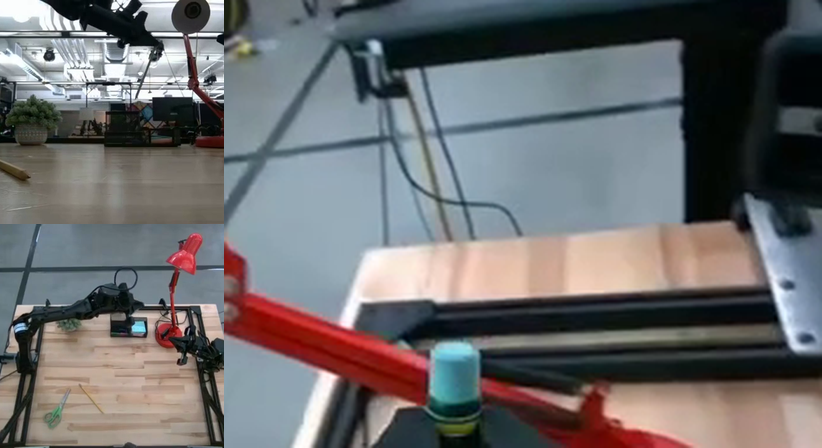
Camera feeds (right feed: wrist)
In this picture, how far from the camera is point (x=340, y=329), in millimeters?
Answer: About 327 mm
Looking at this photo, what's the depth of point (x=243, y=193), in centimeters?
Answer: About 263.8 cm
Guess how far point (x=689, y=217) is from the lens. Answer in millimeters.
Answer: About 887 mm
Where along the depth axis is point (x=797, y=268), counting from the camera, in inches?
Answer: About 22.0 in
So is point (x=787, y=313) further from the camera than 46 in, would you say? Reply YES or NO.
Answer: NO
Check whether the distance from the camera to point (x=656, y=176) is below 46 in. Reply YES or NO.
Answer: NO
